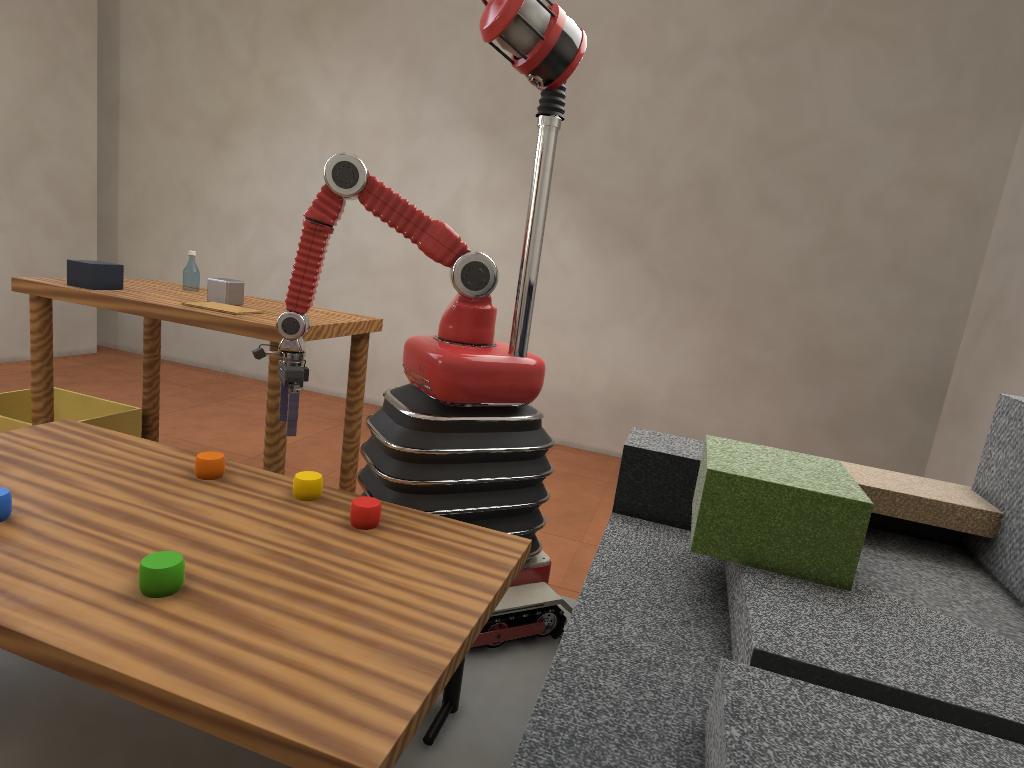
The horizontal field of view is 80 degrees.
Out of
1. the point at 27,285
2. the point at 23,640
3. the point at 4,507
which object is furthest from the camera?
the point at 27,285

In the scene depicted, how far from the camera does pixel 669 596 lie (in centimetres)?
130.1

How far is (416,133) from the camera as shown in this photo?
3.789 metres

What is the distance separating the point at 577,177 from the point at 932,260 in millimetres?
1891

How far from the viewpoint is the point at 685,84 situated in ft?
10.844

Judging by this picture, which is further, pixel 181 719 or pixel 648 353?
pixel 648 353

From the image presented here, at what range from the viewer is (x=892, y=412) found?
3247 mm

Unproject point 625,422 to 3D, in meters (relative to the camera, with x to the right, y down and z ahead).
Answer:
(0.681, 0.231, 3.673)

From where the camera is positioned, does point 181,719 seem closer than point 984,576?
Yes

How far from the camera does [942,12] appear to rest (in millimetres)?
2932

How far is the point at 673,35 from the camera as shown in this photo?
3.287 meters

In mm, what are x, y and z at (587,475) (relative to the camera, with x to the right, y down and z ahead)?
(408, 495, 3310)

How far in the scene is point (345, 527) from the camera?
4.420ft

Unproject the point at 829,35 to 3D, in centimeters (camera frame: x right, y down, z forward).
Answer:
(159.7, -175.3, 308.0)

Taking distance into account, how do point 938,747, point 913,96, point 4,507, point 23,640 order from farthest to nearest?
point 913,96 → point 4,507 → point 23,640 → point 938,747

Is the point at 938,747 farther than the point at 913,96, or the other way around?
the point at 913,96

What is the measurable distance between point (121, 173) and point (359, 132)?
198.7 centimetres

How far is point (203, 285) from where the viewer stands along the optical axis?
4.428 metres

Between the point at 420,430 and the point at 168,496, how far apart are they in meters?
0.583

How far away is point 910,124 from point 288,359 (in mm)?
3180

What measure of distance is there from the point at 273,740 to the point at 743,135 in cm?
341.8

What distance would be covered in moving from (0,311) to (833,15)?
200.92 inches

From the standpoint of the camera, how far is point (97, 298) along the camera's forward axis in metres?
2.066
